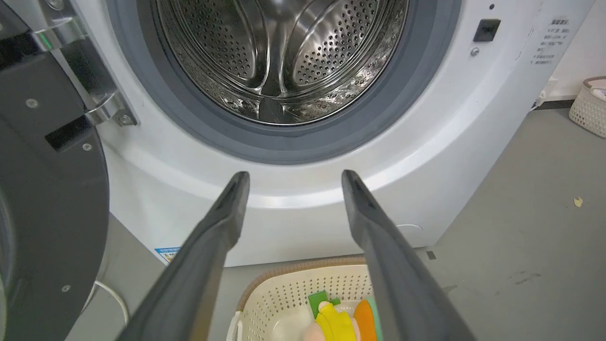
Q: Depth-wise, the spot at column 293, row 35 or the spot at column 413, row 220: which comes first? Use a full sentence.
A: Between the spot at column 413, row 220 and the spot at column 293, row 35, the nearer to the camera turns out to be the spot at column 413, row 220.
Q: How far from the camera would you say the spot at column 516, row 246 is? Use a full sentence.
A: The range from the camera to the spot at column 516, row 246 is 54.7 cm.
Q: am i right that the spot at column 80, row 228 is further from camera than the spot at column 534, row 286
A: No
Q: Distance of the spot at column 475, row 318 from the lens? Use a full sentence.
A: Along the camera's viewing axis, the spot at column 475, row 318 is 44.6 cm out.
